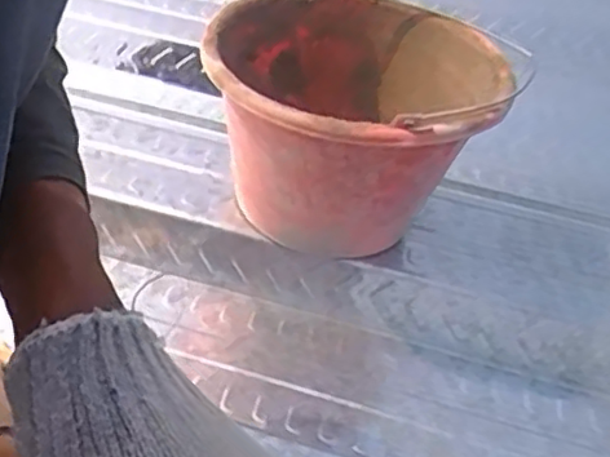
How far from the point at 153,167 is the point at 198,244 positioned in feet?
0.317

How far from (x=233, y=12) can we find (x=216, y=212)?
178 millimetres

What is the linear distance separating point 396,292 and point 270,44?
0.808ft

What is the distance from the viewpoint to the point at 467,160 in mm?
899

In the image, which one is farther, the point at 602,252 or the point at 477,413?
the point at 602,252

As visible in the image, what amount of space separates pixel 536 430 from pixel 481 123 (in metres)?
0.249

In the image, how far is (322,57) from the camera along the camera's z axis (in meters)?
0.735

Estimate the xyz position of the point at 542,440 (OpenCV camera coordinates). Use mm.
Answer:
(183, 167, 627)

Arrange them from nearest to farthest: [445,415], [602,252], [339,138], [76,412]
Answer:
[76,412]
[339,138]
[445,415]
[602,252]

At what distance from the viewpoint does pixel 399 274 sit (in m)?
0.679

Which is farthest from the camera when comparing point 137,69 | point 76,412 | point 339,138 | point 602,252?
point 137,69

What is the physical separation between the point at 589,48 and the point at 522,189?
13.02 inches

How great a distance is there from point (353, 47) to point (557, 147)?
0.969ft

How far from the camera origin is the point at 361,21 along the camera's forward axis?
28.40 inches

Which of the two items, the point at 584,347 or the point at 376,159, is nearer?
the point at 376,159

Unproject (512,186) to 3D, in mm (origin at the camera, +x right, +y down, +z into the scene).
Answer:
(226, -46, 894)

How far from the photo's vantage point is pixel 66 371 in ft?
0.744

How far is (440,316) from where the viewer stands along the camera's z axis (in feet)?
2.210

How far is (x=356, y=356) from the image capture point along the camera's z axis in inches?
25.87

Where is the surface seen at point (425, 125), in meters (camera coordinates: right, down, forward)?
(0.082, -0.071, 0.553)

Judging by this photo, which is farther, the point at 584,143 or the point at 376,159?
the point at 584,143

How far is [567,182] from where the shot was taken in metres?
0.903

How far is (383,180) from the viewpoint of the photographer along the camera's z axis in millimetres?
603
